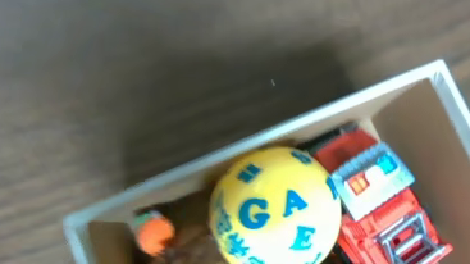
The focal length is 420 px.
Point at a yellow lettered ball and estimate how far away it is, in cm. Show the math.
Location: (274, 198)
Edge pixels: (218, 243), (333, 185)
Size in the image = sqrt((333 - 218)**2 + (243 - 185)**2) = 129 px
Real size ~ 6.1 cm
Depth = focal length * real size / size in the image = 420 * 6.1 / 129 = 19.9 cm
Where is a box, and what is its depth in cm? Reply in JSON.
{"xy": [411, 109], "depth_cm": 22.7}
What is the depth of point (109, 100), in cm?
27.9
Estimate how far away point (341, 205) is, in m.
0.216
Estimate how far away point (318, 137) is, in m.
0.238
